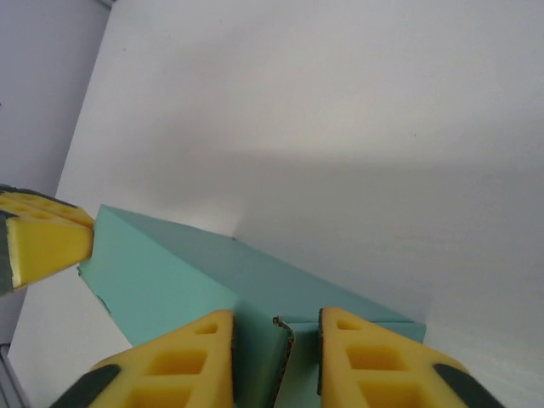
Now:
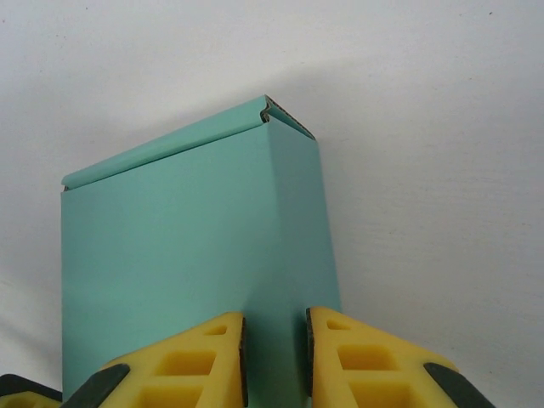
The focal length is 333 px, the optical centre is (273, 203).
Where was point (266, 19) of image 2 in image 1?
[332, 50]
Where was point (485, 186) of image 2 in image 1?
[462, 130]
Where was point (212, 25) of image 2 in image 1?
[299, 57]
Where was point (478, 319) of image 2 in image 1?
[456, 210]
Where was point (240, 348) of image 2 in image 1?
on the gripper
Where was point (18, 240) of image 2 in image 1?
[161, 207]
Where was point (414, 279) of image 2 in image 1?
[417, 192]
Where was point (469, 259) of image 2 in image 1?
[451, 175]
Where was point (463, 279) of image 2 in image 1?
[447, 187]
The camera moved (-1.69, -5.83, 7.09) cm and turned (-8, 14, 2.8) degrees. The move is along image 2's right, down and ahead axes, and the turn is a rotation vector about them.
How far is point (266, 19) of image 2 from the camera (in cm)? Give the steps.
Same point in image 1: (332, 50)
Lens distortion: small
With the camera's turn undone = (332, 50) rotated by (8, -14, -2.8) degrees = (242, -10)
Parallax in y = -10 - 19 = -29 px
Pixels from centre = -10 - 203 = -213 px
Depth = (focal length * move down - pixels from centre * move ahead) / parallax = (333 * (-5.83) - (-213) * 7.09) / (-29) = (-1941.39 - (-1510.17)) / (-29) = -431.22 / (-29) = 14.9 cm
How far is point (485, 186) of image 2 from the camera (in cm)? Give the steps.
Same point in image 1: (462, 130)
Lens distortion: small
With the camera's turn undone = (462, 130) rotated by (8, -14, -2.8) degrees = (367, 82)
Parallax in x = 367 - 485 = -118 px
Pixels from centre = 367 - 273 = 94 px
Depth = (focal length * move right - pixels from centre * move ahead) / parallax = (333 * (-1.69) - 94 * 7.09) / (-118) = (-562.77 - 666.46) / (-118) = -1229.23 / (-118) = 10.4 cm
